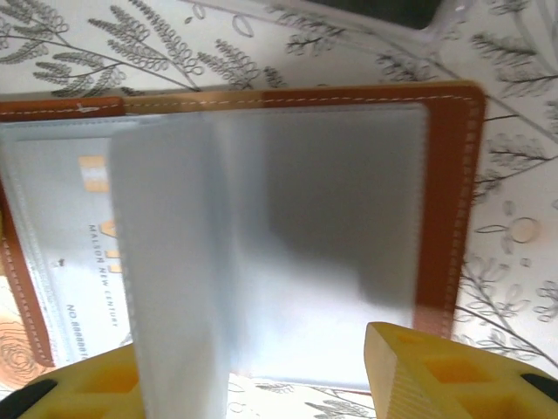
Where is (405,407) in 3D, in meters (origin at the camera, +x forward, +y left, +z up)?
(0.066, -0.024, -0.039)

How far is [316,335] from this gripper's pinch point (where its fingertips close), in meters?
0.034

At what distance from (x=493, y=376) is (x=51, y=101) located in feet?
0.451

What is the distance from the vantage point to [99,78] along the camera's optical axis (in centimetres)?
10.5

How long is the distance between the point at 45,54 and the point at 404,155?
113 mm

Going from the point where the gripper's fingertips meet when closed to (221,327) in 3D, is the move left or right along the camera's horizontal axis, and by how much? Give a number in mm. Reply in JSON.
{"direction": "left", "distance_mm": 22}

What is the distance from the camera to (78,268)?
11.4 centimetres

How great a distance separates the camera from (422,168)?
0.101 metres

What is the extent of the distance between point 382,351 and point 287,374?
0.065m

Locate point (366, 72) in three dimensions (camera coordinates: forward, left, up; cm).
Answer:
(9.7, -2.4, 3.9)

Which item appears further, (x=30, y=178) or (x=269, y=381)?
(x=269, y=381)

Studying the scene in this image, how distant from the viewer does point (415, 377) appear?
2.47 inches

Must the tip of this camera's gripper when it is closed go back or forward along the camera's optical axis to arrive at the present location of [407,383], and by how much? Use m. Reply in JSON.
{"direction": "back", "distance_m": 0.028}

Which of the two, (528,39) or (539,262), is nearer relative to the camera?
(528,39)

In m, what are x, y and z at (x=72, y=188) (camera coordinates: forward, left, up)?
(0.105, 0.065, 0.006)

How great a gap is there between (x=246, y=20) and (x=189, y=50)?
1.9 centimetres

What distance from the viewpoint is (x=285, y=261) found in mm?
113

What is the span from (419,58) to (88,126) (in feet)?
0.325

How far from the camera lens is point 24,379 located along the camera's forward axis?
0.492ft

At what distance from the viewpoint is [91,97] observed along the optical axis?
0.106 meters

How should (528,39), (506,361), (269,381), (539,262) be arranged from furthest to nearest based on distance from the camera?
1. (269,381)
2. (539,262)
3. (528,39)
4. (506,361)

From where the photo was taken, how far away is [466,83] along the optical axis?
95 mm

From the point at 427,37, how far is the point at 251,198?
0.222ft

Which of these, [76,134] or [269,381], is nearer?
[76,134]

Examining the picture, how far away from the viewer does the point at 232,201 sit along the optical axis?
0.108 meters

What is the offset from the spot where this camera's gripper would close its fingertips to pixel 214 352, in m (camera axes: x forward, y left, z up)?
(0.012, 0.022, -0.009)

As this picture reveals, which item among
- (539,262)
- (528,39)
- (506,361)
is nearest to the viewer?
(506,361)
